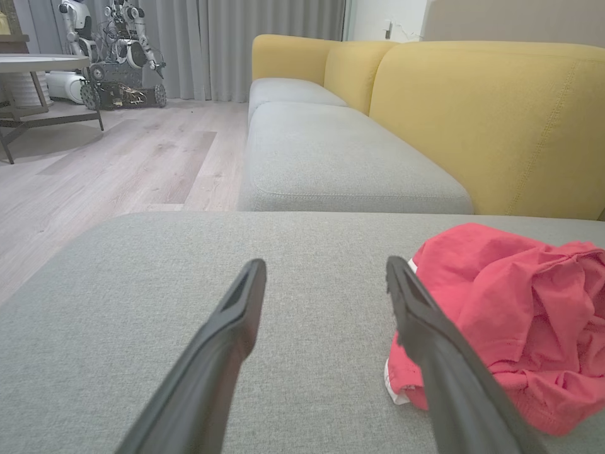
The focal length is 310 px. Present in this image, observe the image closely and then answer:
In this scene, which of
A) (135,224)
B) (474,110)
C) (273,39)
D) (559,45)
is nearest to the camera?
(135,224)

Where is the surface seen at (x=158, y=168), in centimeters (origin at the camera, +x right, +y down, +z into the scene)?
(-74.3, -30.1, 165.3)

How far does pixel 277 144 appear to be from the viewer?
2.884ft

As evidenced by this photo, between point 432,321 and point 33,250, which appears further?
point 33,250

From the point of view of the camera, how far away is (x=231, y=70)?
3.481 m

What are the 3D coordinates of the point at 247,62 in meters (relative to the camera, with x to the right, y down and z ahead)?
(-0.596, -1.798, 3.463)

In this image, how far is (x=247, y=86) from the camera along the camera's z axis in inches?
140.53

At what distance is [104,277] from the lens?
34.7 centimetres

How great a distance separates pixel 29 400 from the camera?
0.224m

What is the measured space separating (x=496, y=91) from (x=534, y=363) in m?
0.730

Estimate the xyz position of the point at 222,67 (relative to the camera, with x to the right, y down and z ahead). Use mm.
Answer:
(-859, -1731, 3453)

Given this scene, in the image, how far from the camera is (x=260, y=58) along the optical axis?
2739 mm

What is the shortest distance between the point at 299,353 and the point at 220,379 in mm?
206

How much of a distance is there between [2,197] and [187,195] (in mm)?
728

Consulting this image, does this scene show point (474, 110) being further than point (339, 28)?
No

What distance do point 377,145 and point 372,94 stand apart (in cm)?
78.9

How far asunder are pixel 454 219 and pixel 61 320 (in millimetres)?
539

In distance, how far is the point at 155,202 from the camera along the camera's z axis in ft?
4.352

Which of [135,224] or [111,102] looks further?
[111,102]

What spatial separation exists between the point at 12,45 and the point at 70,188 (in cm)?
183.4

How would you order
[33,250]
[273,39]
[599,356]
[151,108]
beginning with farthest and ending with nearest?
[151,108]
[273,39]
[33,250]
[599,356]

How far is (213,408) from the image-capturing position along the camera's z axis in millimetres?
62

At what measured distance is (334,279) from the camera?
0.341 m
